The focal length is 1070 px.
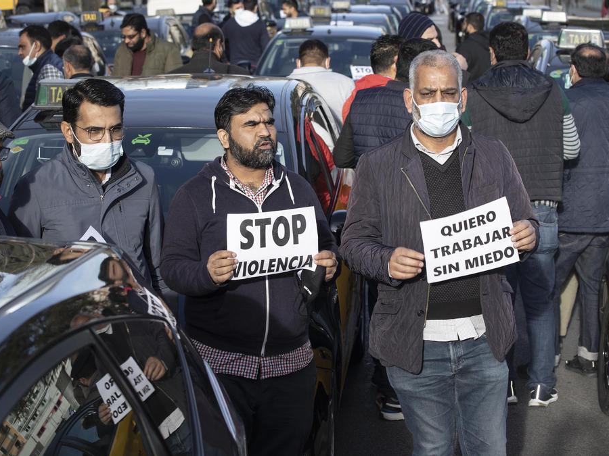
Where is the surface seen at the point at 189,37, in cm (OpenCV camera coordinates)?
(-219, -362, 2028)

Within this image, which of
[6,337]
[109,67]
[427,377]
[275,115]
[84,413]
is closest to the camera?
[6,337]

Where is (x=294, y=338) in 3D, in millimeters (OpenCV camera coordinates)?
(-41, 435, 4184)

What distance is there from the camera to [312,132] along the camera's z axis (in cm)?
614

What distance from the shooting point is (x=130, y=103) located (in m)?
5.85

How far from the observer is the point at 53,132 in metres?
5.85

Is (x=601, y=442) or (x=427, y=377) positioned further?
(x=601, y=442)

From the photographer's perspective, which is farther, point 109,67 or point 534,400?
point 109,67

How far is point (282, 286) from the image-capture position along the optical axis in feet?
13.7

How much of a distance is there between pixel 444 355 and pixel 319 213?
820 millimetres

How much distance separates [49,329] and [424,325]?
6.44ft

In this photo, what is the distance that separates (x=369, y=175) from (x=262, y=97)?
60 centimetres

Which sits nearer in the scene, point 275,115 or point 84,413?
point 84,413

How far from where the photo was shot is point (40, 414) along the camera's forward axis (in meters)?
2.39

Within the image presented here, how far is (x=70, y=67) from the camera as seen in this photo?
29.7 ft

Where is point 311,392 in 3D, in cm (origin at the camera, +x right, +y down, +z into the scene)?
(3, 66, 429)

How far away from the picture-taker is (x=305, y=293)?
413 cm

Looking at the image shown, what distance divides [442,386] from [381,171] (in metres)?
0.86

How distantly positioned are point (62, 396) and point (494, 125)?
402 cm

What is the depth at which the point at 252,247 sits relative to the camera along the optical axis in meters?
4.03

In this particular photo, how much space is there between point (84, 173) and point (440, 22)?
50787 mm

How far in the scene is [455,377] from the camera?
4.10 m

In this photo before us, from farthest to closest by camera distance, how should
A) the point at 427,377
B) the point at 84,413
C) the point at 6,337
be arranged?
the point at 427,377
the point at 84,413
the point at 6,337
